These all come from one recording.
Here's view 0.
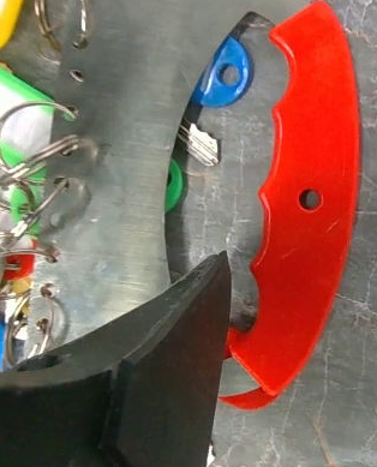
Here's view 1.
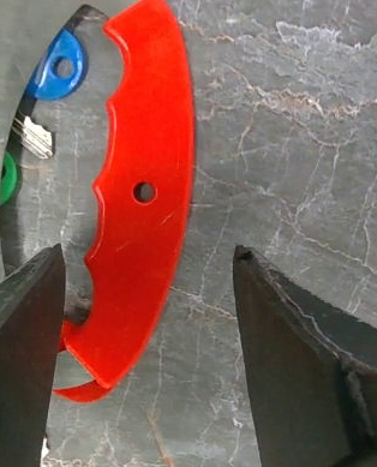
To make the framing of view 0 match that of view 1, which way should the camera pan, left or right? right
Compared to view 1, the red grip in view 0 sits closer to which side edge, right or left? right
